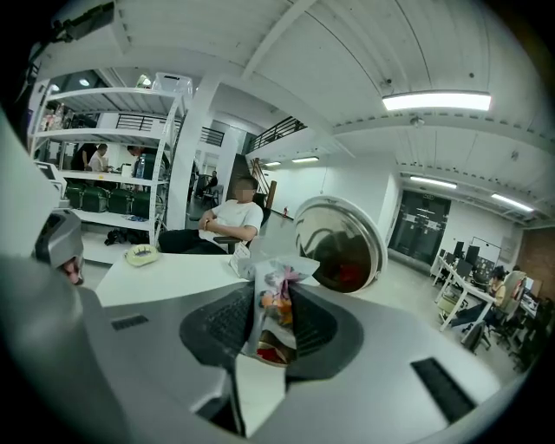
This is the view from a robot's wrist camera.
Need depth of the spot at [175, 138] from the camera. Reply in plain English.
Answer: The camera sees the spot at [175, 138] at a depth of 1.21 metres.
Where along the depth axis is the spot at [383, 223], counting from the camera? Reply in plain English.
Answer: The distance from the camera to the spot at [383, 223] is 2.88 metres.
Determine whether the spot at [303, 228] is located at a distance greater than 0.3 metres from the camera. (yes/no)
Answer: no
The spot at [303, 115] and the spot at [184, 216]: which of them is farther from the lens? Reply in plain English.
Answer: Of the spot at [303, 115] and the spot at [184, 216], the more distant from the viewpoint is the spot at [303, 115].
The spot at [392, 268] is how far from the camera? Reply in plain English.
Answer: The depth of the spot at [392, 268] is 2.86 metres.
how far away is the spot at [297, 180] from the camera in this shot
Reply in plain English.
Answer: The distance between the lens and the spot at [297, 180] is 4.99 metres.
